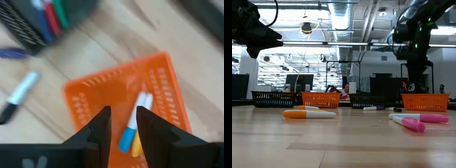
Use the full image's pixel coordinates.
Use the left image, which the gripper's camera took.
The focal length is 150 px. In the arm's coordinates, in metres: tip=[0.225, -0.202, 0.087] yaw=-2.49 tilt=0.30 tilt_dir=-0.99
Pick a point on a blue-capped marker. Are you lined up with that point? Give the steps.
Blue-capped marker: at (131, 127)
Spot straight below the gripper: (115, 93)
Offset right in the image ≈ 0.022 m
Offset up in the image ≈ -0.045 m
Image right, in the arm's axes = (cos(yaw), sin(yaw)) = (cos(-2.49), sin(-2.49)) = (-0.795, -0.606)
Image up, in the arm's axes = (-sin(yaw), cos(yaw)) = (0.606, -0.795)
Move = offset right × image right + offset up × image up = 0.022 × (-0.795, -0.606) + (-0.045) × (0.606, -0.795) = (-0.045, 0.022) m
Goal = tip + move = (0.225, -0.202) + (-0.045, 0.022) = (0.180, -0.180) m
Distance to move = √((-0.045)² + 0.022²) = 0.050 m
Lined up (within 0.02 m)? 0.050 ≥ 0.02, so no
